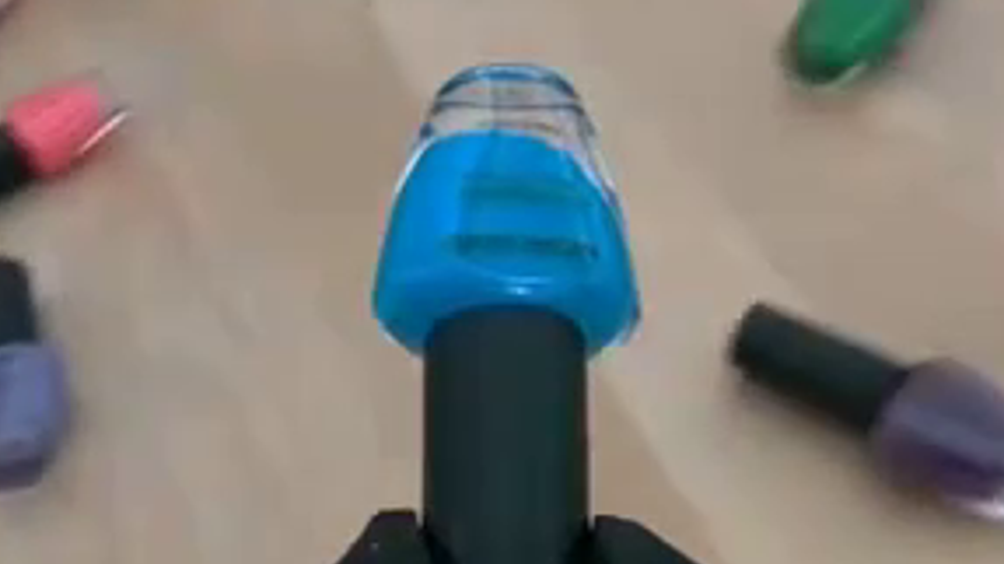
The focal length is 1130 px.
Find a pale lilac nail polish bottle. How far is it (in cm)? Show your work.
Pixel: (963, 446)
Opposite edges: (878, 464), (920, 360)
Apparent size = √((920 − 878)² + (464 − 360)²) = 112 px
Real size ≈ 2.1 cm
Depth = focal length × real size ÷ apparent size = 1130 × 2.1 ÷ 112 = 21.2 cm
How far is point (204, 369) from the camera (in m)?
0.263
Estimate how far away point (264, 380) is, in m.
0.258
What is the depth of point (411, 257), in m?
0.113
